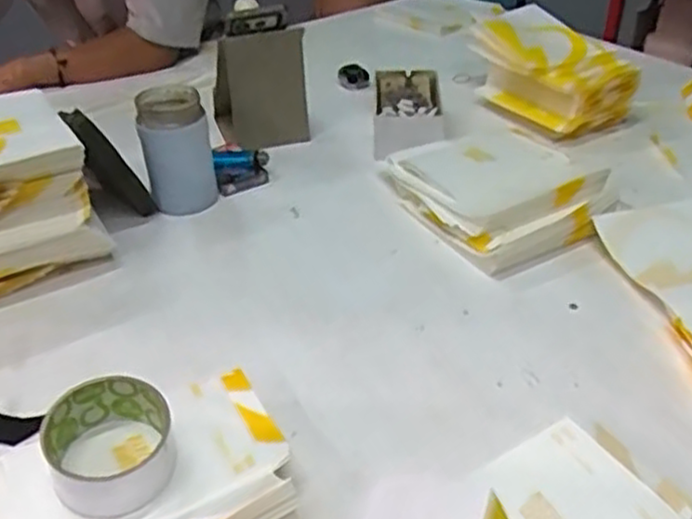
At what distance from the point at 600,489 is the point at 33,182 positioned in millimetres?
577

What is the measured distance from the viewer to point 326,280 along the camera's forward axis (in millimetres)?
752

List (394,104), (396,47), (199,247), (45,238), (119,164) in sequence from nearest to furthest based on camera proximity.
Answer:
1. (45,238)
2. (199,247)
3. (119,164)
4. (394,104)
5. (396,47)

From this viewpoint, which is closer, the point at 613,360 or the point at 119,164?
the point at 613,360

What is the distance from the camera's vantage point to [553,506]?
517mm

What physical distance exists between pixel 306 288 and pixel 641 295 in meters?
0.326

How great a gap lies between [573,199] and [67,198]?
1.737ft

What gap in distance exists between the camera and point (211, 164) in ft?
2.909

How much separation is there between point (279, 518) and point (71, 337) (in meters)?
0.350

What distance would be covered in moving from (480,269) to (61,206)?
435 mm

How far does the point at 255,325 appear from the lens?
702 mm

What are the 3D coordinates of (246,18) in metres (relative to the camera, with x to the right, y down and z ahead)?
(-0.124, -0.303, 0.924)

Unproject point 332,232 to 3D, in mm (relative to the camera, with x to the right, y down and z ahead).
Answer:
(-15, -31, 827)

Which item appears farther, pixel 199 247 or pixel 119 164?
pixel 119 164

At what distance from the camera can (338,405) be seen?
2.011ft

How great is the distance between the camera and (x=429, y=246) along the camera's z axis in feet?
2.606

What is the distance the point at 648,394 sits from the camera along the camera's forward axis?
1.991 feet

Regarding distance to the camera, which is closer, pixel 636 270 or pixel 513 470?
pixel 513 470

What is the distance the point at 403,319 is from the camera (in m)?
0.696

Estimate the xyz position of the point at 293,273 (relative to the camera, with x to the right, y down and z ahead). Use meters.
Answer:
(-0.054, 0.015, 0.763)

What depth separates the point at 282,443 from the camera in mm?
526

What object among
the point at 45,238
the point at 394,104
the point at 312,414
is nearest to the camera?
the point at 312,414

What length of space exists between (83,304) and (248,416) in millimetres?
276
